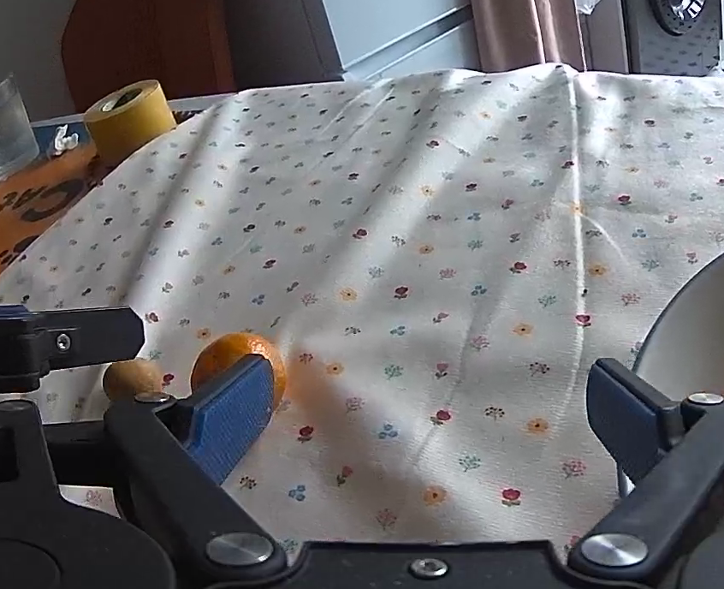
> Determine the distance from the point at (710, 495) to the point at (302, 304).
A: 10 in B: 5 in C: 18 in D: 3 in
A: 10 in
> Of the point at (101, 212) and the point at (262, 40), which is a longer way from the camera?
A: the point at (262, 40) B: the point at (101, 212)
A: the point at (262, 40)
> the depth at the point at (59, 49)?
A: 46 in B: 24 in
A: 46 in
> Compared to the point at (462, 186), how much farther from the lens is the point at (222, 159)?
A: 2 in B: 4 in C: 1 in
B: 4 in
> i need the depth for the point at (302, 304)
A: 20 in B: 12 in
B: 12 in
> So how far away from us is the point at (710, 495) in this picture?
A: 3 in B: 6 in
A: 3 in
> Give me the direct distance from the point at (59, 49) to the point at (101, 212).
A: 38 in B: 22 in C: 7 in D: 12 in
A: 38 in
